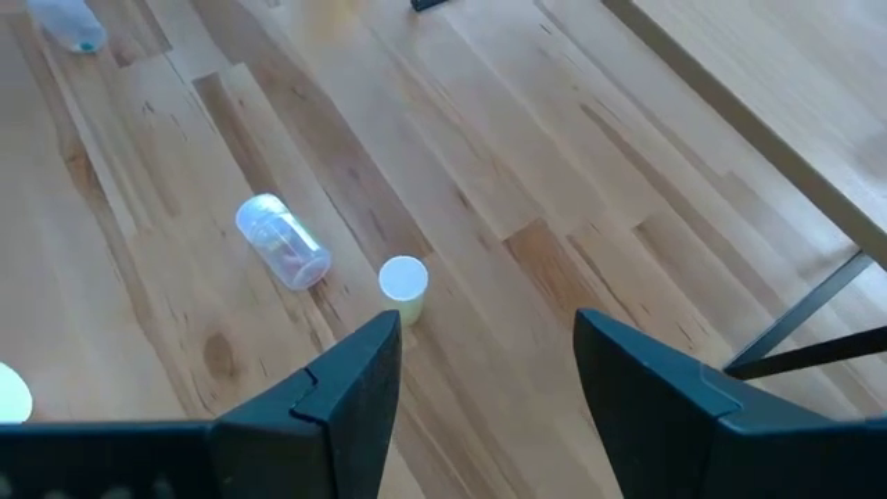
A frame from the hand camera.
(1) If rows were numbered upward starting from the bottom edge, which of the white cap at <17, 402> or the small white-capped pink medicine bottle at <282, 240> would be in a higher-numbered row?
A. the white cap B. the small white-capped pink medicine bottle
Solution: B
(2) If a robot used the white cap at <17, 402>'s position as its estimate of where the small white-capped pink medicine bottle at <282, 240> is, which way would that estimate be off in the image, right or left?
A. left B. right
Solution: A
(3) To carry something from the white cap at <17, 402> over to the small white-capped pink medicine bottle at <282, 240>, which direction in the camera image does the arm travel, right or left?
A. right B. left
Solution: A
